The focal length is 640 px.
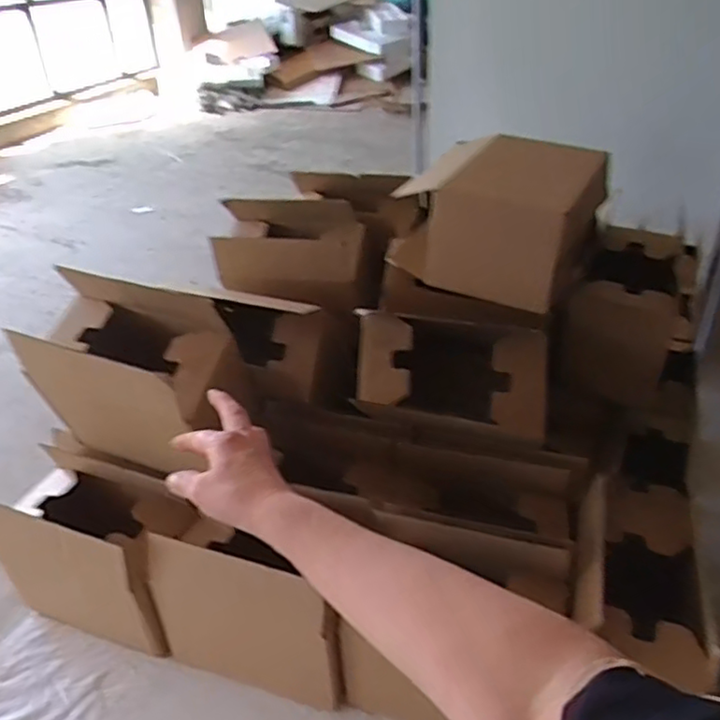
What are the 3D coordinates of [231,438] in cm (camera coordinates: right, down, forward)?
(-10.5, 6.4, 52.5)

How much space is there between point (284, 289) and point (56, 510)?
43.8 cm

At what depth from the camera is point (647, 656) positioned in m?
0.650

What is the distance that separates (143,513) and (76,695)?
23.7 cm

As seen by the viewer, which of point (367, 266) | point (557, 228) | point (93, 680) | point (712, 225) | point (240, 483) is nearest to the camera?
point (240, 483)

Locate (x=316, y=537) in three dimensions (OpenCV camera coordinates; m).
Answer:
(-0.030, 0.121, 0.440)

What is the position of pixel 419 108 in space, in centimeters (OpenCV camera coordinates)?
(18.9, -80.1, 205.6)

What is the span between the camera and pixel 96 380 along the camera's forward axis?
70.4 centimetres

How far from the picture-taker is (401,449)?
0.881 meters

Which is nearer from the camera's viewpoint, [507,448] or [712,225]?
[507,448]

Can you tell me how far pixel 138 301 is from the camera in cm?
79.6

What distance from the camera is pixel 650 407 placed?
0.970 meters

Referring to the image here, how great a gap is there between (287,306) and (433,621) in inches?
21.45

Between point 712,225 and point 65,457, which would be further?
point 712,225

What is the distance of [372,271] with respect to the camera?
1124 millimetres

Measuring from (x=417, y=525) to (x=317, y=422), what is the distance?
220 millimetres

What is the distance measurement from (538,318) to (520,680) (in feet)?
1.712

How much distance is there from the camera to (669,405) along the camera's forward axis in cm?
97.4

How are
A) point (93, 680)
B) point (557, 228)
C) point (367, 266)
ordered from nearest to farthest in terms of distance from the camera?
point (557, 228), point (93, 680), point (367, 266)

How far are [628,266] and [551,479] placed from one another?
0.311 m

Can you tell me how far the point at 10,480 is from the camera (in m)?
2.211

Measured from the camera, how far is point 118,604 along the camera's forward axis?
31.33 inches

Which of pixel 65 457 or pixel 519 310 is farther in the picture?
pixel 65 457
